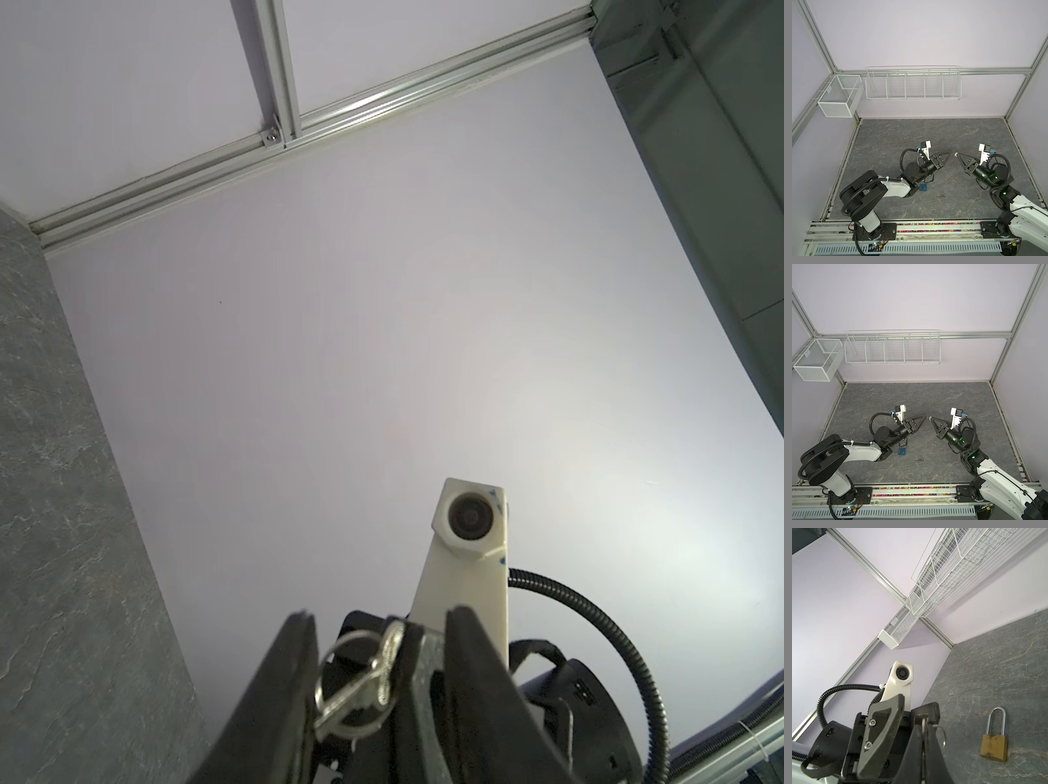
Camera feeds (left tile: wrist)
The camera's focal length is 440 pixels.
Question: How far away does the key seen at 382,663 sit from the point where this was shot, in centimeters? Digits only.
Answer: 12.6

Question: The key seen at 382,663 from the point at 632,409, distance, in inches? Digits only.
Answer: 27.5

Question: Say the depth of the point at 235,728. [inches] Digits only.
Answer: 2.5

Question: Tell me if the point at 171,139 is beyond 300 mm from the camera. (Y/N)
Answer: Y

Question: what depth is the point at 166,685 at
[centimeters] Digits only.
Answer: 46.9

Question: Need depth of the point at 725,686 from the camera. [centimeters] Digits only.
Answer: 67.2

